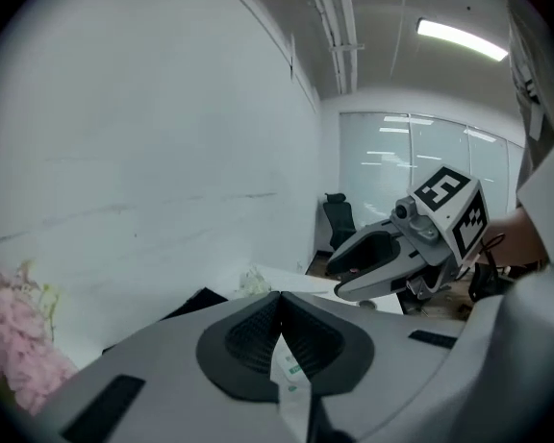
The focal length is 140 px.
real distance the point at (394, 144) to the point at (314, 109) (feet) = 4.1
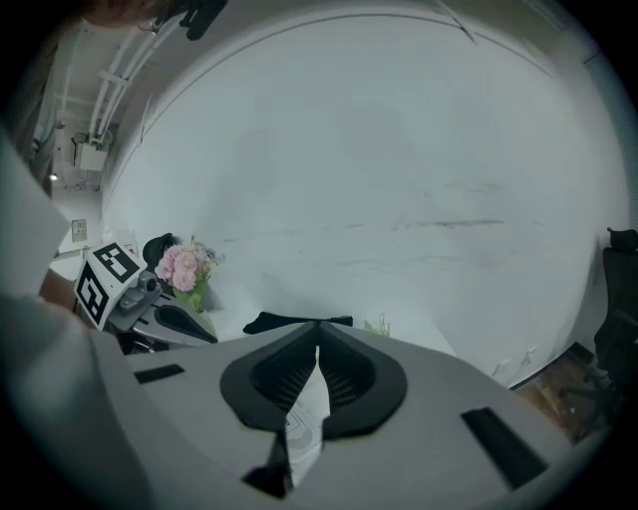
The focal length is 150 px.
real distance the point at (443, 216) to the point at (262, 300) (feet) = 2.1
